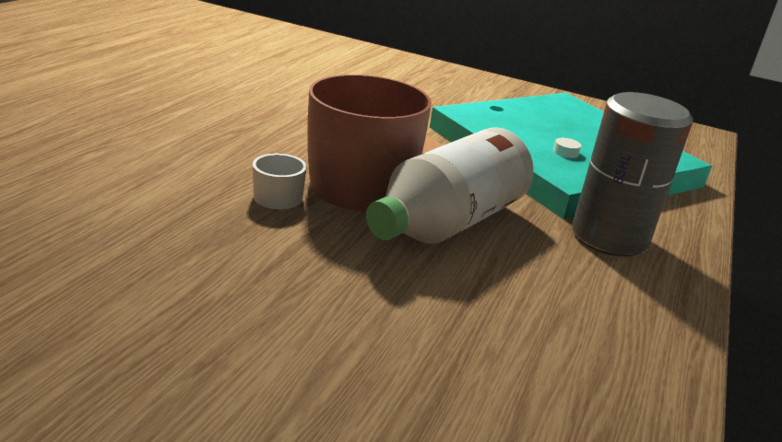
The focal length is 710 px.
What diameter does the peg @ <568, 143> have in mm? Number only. 25
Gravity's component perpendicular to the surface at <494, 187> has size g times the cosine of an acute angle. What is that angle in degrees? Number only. 71
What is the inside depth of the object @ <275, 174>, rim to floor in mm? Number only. 24
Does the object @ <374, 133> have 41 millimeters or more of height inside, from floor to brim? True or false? true
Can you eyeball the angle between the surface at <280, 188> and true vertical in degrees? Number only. 3
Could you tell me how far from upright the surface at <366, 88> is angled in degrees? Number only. 1
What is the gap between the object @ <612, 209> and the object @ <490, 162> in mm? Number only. 42
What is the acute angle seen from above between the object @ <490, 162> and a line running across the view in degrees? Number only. 49
